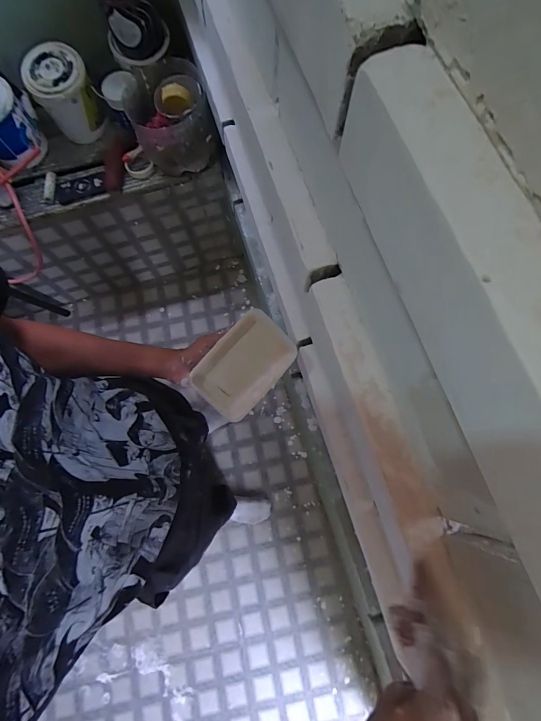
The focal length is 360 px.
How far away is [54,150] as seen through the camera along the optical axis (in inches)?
45.50

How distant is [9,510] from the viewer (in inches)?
9.24

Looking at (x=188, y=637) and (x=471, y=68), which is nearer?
(x=471, y=68)

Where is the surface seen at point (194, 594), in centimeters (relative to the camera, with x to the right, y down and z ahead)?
(-29.0, 89.0, 136.5)

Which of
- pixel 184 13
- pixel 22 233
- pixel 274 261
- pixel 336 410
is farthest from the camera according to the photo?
pixel 22 233

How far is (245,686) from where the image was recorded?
4.307ft

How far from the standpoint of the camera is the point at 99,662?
1.30 metres

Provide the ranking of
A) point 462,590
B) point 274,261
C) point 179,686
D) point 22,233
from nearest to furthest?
point 462,590 → point 274,261 → point 22,233 → point 179,686

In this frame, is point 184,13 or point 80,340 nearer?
point 80,340

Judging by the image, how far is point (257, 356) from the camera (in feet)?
2.07

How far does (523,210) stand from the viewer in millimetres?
181

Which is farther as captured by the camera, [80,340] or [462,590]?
[80,340]

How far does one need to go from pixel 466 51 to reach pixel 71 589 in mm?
443

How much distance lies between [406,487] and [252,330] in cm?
35.2

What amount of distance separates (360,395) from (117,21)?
113.9cm

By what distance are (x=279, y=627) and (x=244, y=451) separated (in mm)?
659

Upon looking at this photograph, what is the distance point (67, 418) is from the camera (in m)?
0.36

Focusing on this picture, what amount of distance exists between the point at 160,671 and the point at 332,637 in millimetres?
638

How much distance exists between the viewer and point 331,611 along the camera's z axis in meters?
1.36

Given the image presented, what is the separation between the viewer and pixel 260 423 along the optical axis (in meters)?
1.53

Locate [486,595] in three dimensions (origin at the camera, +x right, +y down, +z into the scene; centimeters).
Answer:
(21.7, 23.6, 36.1)

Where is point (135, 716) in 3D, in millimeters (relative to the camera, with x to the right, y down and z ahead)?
(-478, 1258, 1269)

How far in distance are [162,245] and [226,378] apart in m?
1.02
